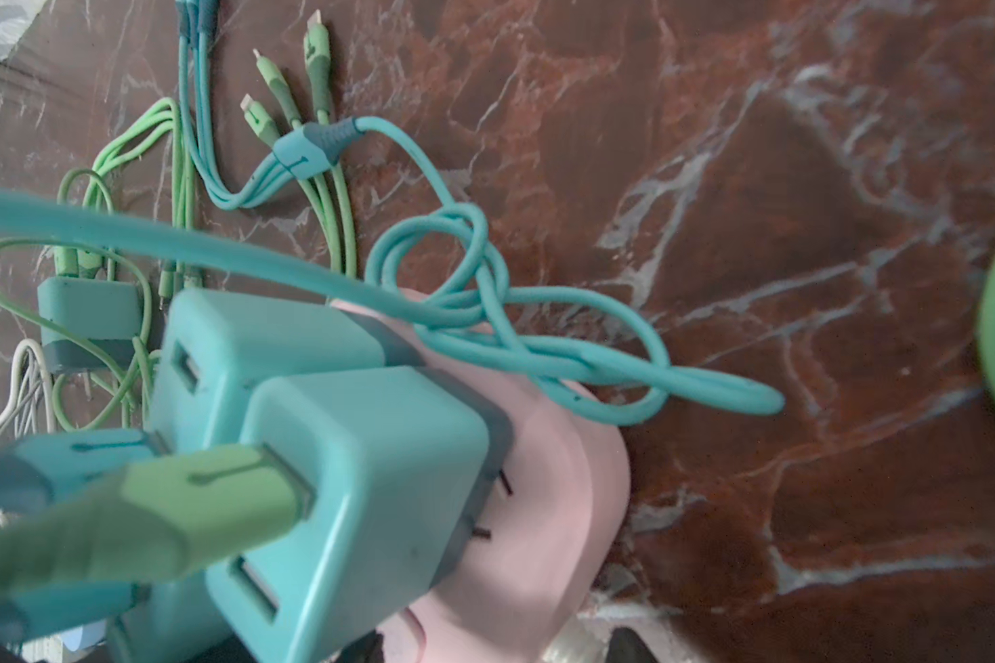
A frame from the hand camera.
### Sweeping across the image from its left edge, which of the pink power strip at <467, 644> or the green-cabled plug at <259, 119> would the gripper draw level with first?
The green-cabled plug

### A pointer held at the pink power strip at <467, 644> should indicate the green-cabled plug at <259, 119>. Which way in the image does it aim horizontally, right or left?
Left

